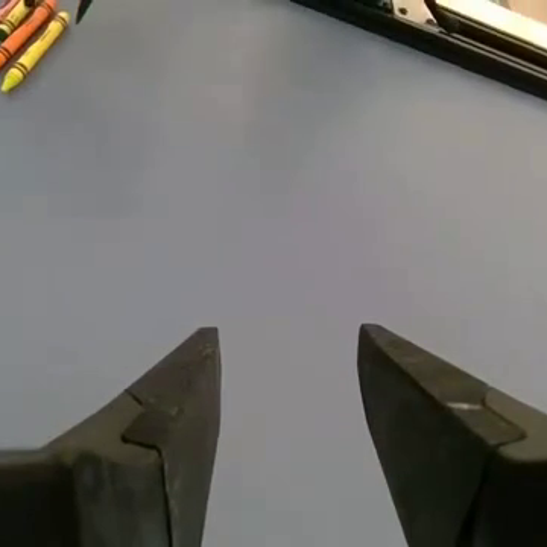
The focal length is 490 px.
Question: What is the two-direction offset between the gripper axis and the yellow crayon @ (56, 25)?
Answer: left: 13.6 cm and up: 9.4 cm

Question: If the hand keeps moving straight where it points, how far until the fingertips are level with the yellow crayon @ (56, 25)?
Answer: about 27.7 cm

